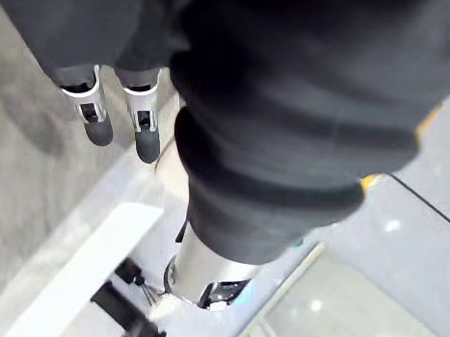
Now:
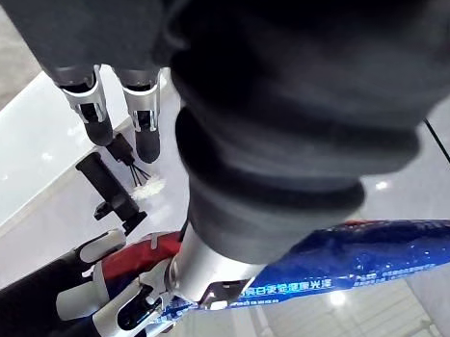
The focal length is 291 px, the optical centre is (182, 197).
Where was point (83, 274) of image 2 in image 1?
out of view
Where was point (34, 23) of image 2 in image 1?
on the gripper
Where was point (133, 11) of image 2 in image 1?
on the gripper
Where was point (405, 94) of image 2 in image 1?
on the gripper
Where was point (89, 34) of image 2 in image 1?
on the gripper
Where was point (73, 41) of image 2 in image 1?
on the gripper
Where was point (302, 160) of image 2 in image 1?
on the gripper
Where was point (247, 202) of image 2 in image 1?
on the gripper
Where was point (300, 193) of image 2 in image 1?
on the gripper
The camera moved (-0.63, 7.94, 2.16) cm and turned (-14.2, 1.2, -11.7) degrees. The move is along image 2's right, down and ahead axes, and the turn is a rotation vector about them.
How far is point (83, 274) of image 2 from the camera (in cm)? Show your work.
In image 1: out of view, so can't triangulate
Estimated depth ~ 14.3 cm
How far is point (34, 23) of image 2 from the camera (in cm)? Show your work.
In image 1: it moves with the camera, so can't triangulate
Estimated depth ~ 7.2 cm
